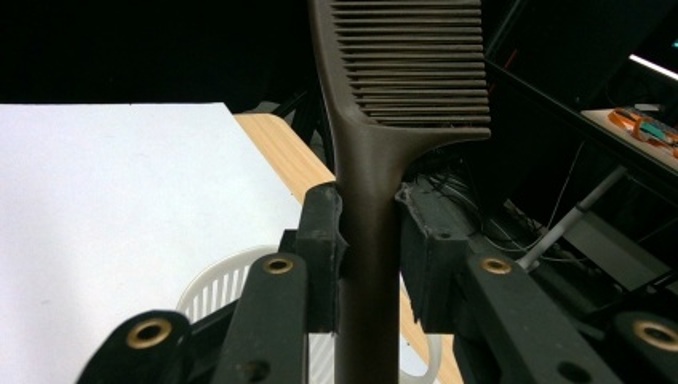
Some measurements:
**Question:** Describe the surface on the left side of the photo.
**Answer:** It is a flat, plain white surface with light wood showing along its edge.

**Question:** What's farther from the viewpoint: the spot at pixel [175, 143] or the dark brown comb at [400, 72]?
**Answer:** When the spot at pixel [175, 143] and the dark brown comb at [400, 72] are compared by camera distance, the farther is the spot at pixel [175, 143].

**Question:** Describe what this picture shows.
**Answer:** A black robotic gripper holds a dark brown comb upright by its handle, with a white slotted plastic object and a white-topped table behind it.

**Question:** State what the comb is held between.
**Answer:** Two black gripper jaws

